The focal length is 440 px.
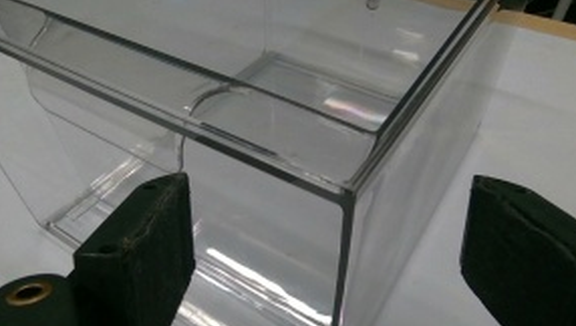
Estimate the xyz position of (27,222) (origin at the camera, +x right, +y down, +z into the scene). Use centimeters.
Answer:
(-12.7, 2.9, 21.2)

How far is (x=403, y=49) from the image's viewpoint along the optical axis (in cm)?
26.8

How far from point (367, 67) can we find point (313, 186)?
23.4 cm

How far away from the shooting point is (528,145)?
252 mm

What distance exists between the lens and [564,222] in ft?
0.250

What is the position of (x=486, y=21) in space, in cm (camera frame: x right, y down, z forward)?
(5.7, -4.0, 12.7)

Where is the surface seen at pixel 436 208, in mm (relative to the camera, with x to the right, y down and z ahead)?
(72, 22, 211)

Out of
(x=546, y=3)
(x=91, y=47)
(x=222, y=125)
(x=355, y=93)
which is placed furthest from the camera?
(x=546, y=3)

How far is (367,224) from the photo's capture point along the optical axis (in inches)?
3.38

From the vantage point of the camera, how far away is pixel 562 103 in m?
0.281

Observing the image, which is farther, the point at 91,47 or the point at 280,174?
the point at 91,47

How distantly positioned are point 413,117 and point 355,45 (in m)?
0.211

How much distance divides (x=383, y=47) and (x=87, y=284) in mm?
246

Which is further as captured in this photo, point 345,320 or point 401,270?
point 401,270

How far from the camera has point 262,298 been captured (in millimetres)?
181

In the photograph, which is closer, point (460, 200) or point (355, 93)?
point (460, 200)

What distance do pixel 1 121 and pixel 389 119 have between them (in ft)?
0.500

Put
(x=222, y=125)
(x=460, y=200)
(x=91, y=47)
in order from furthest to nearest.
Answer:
1. (x=460, y=200)
2. (x=91, y=47)
3. (x=222, y=125)

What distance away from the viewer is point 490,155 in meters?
0.245

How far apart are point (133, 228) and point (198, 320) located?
0.115 metres

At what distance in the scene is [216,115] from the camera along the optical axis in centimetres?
9.0

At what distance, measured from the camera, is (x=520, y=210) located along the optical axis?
0.267 feet

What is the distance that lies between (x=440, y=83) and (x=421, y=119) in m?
0.011
